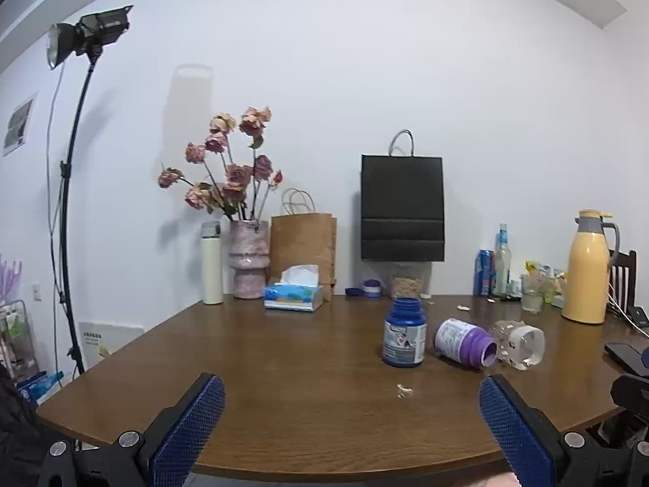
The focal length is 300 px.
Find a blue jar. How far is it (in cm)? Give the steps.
Position in the image: (404, 332)
Endpoints: (402, 367), (407, 296)
Span in pixels = sqrt((407 - 402)^2 + (367 - 296)^2) = 71 px
Real span ≈ 10.5 cm
Depth = focal length * real span / span in pixels = 300 * 10.5 / 71 = 44.4 cm
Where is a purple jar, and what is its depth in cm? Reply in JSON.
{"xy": [464, 342], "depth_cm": 41.0}
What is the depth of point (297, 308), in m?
0.74
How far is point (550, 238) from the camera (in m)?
1.03
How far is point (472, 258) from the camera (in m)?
1.02
